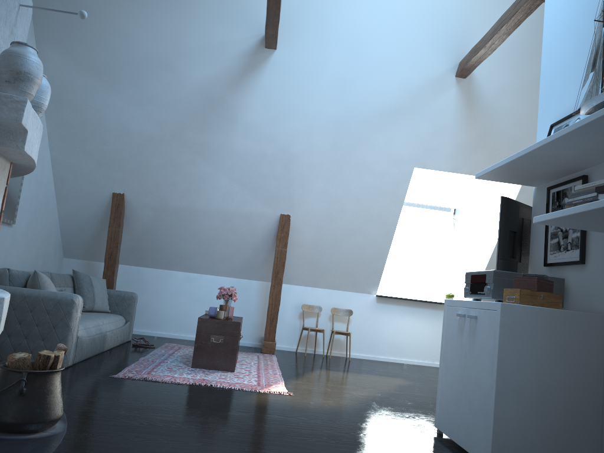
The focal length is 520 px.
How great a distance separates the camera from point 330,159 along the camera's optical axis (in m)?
6.59

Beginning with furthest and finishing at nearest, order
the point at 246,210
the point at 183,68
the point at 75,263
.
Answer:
the point at 75,263 → the point at 246,210 → the point at 183,68

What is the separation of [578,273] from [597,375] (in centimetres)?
64

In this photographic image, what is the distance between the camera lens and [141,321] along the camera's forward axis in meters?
7.48

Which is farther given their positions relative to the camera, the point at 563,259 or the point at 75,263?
the point at 75,263

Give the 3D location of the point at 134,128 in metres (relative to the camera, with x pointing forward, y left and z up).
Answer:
(6.38, 2.04, 1.19)

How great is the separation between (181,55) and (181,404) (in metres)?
3.93

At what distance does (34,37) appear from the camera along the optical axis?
578 cm

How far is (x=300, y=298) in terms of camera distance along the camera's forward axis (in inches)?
304

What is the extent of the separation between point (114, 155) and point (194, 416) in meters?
4.24

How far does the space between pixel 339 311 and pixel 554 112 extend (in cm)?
456

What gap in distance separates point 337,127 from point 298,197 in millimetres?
1089

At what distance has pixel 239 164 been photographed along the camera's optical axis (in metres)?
6.64

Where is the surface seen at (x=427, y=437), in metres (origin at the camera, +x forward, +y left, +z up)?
(3.46, -0.83, -1.40)

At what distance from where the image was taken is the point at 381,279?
805cm

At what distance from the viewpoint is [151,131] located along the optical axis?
6400mm

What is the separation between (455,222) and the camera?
1409 cm

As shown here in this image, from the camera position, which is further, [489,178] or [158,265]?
[158,265]

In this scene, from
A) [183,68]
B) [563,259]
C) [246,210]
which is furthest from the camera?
[246,210]

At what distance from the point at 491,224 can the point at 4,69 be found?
21.6 ft

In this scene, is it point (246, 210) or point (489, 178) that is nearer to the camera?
point (489, 178)

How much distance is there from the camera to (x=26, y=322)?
4.30 m

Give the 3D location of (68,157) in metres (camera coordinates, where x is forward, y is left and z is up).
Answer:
(6.60, 2.94, 0.87)
